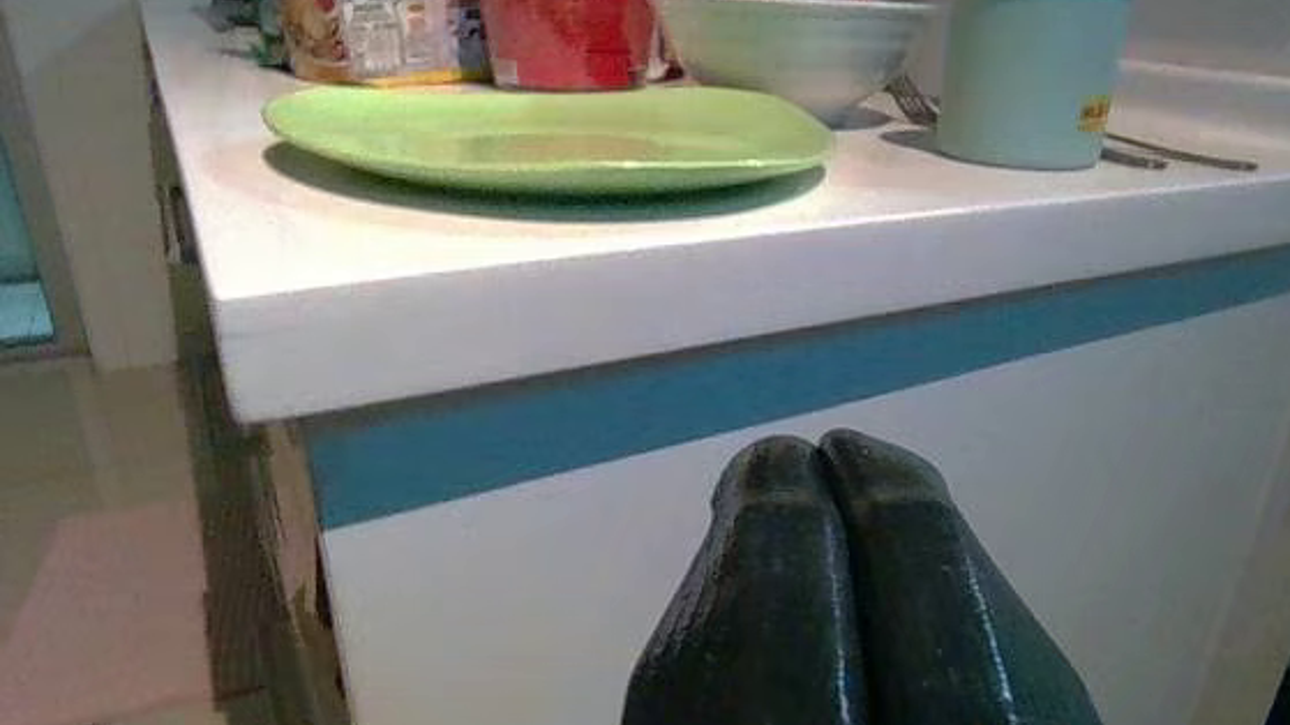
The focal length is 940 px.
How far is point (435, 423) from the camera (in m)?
0.285
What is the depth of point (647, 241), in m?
0.287
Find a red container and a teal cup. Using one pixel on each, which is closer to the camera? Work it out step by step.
Red container: pixel (566, 19), depth: about 60.2 cm
Teal cup: pixel (1032, 38), depth: about 41.7 cm
Depths: 41.7 < 60.2
Closer to the camera: teal cup
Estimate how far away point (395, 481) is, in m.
0.287
